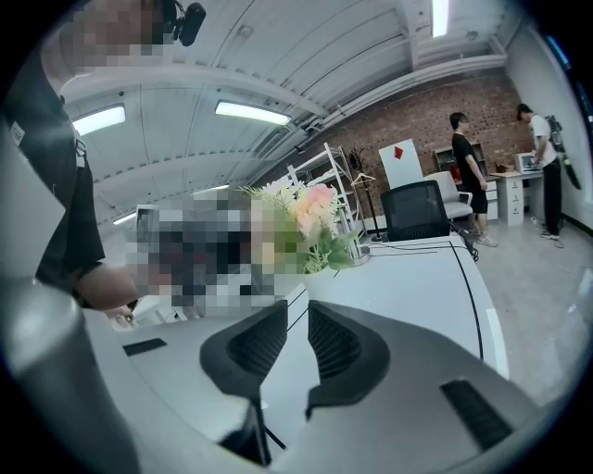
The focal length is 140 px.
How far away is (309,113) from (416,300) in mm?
3399

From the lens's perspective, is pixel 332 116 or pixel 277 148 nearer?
pixel 332 116

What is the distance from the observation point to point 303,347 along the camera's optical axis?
27.9 cm

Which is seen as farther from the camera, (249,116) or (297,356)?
(249,116)

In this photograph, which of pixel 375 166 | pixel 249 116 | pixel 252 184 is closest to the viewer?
pixel 249 116

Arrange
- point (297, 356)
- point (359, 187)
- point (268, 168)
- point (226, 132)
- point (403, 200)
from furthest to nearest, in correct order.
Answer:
point (268, 168) > point (359, 187) > point (226, 132) > point (403, 200) > point (297, 356)

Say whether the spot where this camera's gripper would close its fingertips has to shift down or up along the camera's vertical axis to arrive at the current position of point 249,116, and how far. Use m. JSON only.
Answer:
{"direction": "up", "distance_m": 1.635}

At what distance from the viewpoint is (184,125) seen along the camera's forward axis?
1404mm

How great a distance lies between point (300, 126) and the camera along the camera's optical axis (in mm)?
2543

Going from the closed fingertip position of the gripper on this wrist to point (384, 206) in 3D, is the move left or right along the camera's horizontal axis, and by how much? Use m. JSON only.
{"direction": "right", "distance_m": 0.726}

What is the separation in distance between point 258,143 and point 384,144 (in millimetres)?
2552

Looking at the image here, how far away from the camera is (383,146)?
213.0 cm

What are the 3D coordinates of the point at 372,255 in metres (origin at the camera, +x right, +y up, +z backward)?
(0.319, -0.092, -0.558)

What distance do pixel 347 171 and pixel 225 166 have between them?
123.04 inches

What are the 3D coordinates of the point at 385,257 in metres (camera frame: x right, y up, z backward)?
(0.347, -0.096, -0.495)

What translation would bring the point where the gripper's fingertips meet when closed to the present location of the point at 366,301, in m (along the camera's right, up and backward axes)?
(0.198, -0.136, -0.238)

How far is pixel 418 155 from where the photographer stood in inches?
70.61

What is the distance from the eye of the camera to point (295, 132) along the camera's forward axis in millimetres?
2583

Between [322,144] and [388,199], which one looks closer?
[388,199]

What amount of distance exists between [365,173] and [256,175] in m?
3.65

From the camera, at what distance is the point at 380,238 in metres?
2.43

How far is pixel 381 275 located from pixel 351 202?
9.159ft

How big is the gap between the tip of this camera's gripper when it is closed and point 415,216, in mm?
1227

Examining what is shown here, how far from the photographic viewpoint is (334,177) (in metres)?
2.76

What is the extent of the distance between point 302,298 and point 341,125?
10.779 feet

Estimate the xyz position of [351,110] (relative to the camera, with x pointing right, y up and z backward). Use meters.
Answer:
(0.984, 2.257, -1.981)

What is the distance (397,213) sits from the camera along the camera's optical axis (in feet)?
3.23
